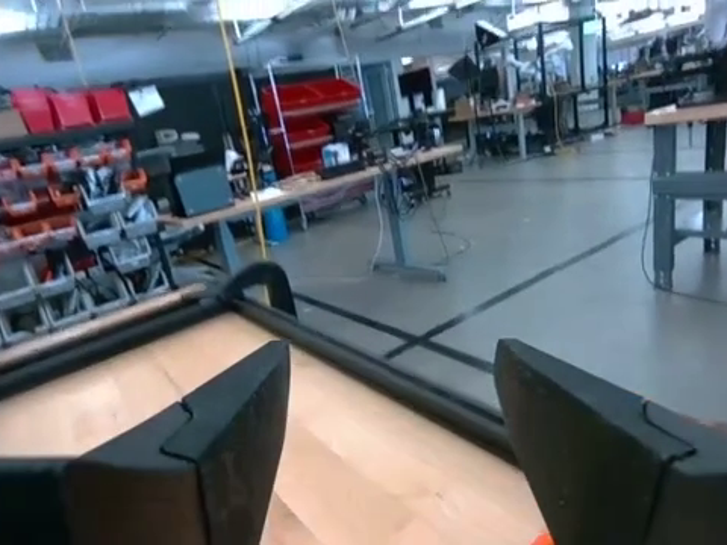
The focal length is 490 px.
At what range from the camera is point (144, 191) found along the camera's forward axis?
2.023 m

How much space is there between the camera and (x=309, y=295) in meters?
3.176

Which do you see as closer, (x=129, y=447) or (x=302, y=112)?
(x=129, y=447)

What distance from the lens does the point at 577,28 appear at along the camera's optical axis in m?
5.661

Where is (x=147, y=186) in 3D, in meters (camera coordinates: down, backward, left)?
(-0.369, -2.069, 0.933)

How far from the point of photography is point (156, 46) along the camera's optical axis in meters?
4.648

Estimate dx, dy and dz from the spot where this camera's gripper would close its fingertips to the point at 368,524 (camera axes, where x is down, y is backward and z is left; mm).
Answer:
(116, -152, 3)

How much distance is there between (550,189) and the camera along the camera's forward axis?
473.8 centimetres

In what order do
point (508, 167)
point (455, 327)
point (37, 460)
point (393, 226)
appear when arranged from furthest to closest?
point (508, 167) > point (393, 226) > point (455, 327) > point (37, 460)

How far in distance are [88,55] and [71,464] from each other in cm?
541.2

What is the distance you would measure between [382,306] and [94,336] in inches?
88.84

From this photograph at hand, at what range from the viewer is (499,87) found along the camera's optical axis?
5961 mm

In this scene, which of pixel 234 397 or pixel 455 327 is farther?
pixel 455 327

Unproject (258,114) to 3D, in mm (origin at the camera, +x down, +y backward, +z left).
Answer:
(-1531, -4698, 1023)

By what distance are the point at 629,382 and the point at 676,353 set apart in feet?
0.910

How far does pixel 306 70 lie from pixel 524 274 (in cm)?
356.6

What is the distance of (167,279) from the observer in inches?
83.94

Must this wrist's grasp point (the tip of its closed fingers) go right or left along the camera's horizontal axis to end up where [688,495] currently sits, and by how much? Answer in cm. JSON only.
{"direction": "right", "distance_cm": 3.0}

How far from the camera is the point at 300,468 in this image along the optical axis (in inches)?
12.38

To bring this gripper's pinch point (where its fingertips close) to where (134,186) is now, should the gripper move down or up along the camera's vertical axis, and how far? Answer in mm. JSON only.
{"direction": "up", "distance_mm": 375}

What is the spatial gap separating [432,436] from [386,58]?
5844mm

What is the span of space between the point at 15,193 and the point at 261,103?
3258 millimetres

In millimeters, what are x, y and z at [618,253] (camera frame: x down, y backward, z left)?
(-111, -2925, -1496)

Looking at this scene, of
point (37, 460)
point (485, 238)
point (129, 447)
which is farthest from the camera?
point (485, 238)

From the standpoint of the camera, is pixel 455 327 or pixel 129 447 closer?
pixel 129 447

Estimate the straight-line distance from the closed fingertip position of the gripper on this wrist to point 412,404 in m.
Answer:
0.256

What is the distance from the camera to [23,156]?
1.796m
